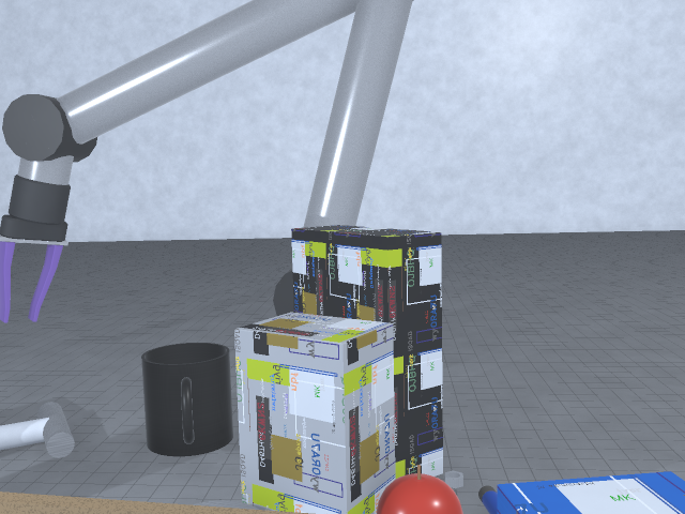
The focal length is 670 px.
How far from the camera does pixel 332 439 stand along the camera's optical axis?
1.514 feet

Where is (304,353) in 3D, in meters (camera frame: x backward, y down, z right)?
(-0.466, 0.068, -0.027)

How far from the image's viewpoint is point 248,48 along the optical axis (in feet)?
2.783

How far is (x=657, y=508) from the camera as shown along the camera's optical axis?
1.359 feet

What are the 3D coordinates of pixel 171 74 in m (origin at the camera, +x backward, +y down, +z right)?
(-0.856, -0.235, -0.220)

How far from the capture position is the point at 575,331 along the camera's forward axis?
1.168 m

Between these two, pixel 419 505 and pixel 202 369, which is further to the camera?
pixel 202 369

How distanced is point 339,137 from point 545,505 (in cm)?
53.3

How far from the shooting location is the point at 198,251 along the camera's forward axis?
2668mm

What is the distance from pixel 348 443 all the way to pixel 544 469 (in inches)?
10.15

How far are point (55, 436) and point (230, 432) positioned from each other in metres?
0.176

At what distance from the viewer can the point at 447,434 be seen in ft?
2.351

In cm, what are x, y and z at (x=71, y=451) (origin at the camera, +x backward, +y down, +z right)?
(-67.5, 19.8, -27.7)

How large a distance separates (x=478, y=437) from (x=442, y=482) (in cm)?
23.2

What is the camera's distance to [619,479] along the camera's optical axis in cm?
45.4

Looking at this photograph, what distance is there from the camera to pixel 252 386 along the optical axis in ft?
1.628

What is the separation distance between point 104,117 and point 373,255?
0.493 m

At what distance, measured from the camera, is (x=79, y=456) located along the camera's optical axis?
673mm

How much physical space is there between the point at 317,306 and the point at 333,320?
0.140 metres
